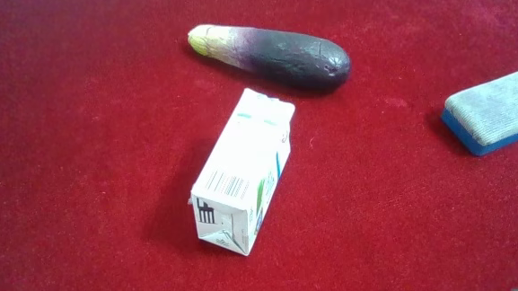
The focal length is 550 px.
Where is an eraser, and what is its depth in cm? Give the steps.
Location: (496, 113)
Endpoints: (489, 82), (510, 143)
Span in the image = √((510 - 489)² + (143 - 82)²) = 65 px
Actual span ≈ 5.8 cm
Depth = focal length · actual span / span in the image = 550 · 5.8 / 65 = 49.1 cm
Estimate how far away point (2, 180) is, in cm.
43.6
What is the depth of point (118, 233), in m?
0.41
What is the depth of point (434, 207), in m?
0.44
